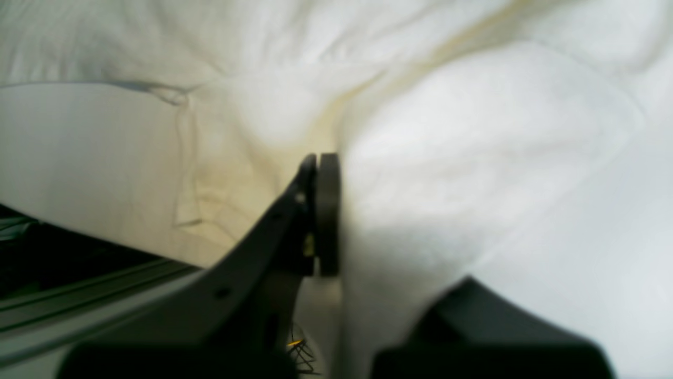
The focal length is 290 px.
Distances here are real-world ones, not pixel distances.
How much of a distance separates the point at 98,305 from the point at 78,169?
10.0 cm

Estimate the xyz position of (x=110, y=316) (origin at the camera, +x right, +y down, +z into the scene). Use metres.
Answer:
(-0.167, 0.093, 0.210)

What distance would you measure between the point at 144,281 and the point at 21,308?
75 millimetres

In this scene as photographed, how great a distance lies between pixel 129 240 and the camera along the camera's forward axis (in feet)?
0.609

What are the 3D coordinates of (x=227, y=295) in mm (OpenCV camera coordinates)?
(-29, 28, 75)

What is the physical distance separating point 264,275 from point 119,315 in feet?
0.675

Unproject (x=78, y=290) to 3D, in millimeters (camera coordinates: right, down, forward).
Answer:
(-203, 79, 223)

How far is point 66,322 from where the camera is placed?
187mm

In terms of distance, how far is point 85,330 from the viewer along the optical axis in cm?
19.4

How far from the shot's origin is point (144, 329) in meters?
0.064

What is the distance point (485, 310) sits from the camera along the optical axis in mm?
76

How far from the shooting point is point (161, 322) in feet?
0.216

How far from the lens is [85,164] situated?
0.201 metres

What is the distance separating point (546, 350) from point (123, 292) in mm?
283

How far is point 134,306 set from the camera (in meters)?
0.226

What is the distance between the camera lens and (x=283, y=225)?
109mm

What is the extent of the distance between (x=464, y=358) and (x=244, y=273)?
6.0 cm
